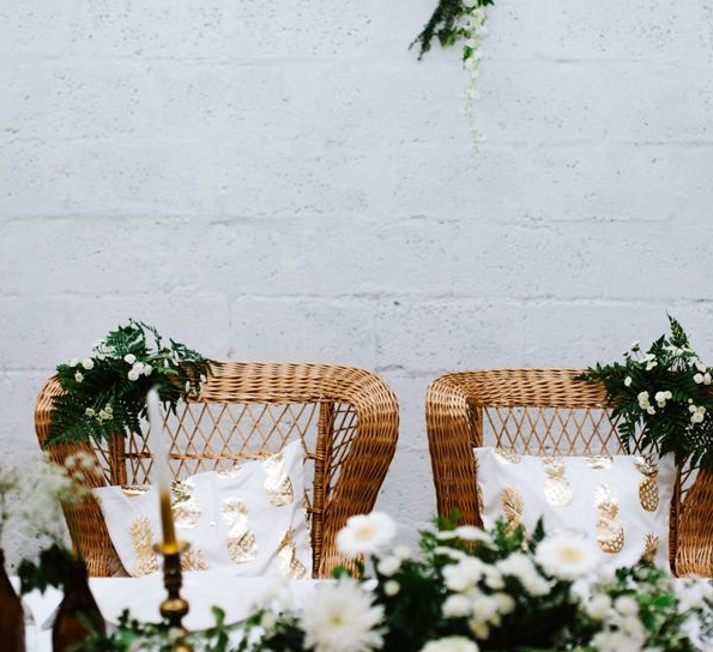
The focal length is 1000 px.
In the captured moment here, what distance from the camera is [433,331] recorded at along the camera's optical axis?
2220 mm

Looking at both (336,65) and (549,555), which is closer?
(549,555)

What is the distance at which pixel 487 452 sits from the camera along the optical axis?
1767 mm

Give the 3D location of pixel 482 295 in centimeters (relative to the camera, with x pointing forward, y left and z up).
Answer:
(222, -28, 7)

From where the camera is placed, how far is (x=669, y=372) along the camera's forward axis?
1.84m

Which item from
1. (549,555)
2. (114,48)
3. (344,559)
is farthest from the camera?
(114,48)

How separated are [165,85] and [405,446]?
3.12ft

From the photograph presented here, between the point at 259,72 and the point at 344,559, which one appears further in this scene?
the point at 259,72

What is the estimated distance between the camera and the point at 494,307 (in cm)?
222

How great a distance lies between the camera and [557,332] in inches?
87.9

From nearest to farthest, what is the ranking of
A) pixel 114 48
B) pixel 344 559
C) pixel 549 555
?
pixel 549 555, pixel 344 559, pixel 114 48

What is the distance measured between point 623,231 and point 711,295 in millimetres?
245

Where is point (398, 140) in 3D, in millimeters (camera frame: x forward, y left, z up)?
(2183, -91, 404)

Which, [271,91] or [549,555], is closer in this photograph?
[549,555]

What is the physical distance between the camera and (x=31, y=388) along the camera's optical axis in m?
2.23

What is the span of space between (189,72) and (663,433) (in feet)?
4.05

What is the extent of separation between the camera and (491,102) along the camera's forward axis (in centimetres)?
218

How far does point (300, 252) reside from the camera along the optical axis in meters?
2.21

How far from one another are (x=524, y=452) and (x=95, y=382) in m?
0.95

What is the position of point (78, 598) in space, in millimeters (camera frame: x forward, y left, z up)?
(937, 263, -258)

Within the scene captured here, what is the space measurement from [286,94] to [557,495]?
1044mm

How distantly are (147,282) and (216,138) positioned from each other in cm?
35

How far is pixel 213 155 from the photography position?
2.19 m
